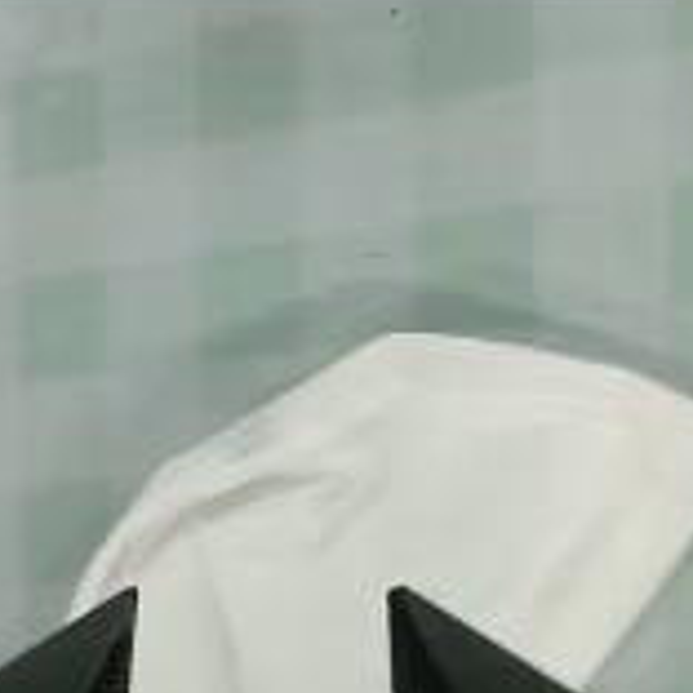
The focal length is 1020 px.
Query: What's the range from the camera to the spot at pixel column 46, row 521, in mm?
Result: 396 millimetres
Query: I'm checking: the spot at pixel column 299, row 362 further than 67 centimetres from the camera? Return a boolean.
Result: false
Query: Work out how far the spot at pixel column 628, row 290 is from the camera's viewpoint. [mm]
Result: 337 millimetres
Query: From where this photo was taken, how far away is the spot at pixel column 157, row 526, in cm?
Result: 38.1 centimetres
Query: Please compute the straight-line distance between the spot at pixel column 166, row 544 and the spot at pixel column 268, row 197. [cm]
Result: 13.5 centimetres
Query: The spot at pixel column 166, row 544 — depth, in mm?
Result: 379 millimetres
